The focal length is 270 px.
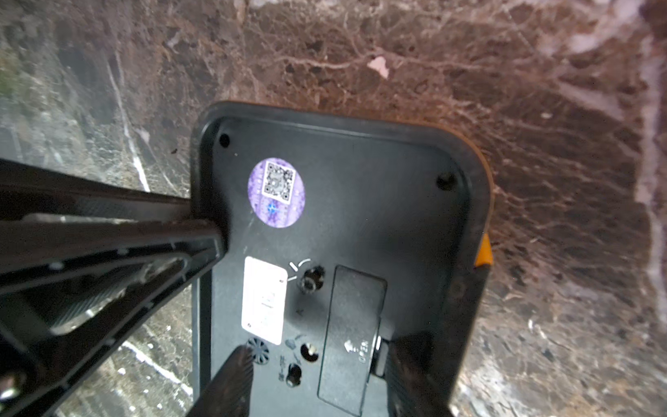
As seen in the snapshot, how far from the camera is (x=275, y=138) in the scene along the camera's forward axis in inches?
3.58

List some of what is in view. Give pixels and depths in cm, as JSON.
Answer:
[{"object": "closed battery cover", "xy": [352, 331], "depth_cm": 9.9}]

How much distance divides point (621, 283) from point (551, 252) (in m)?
0.022

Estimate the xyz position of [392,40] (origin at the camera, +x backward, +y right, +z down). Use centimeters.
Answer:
(-10.5, 2.2, -6.0)

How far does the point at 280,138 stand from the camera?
90 millimetres

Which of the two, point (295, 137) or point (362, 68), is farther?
point (362, 68)

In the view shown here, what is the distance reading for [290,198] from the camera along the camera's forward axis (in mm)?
94

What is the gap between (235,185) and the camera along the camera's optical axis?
0.330ft

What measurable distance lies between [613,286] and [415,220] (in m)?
0.078

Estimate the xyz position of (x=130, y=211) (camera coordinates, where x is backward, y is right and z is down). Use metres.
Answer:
(-0.098, -0.077, 0.001)

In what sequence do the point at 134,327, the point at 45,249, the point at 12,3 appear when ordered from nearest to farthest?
the point at 45,249 < the point at 134,327 < the point at 12,3

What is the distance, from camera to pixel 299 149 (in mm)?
89

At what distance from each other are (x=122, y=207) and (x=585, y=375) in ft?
0.602

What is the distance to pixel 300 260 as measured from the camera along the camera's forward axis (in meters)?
0.099

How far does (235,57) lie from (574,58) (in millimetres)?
131

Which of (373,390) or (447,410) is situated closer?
(447,410)

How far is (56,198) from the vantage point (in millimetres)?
86

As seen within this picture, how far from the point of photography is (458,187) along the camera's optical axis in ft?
0.255
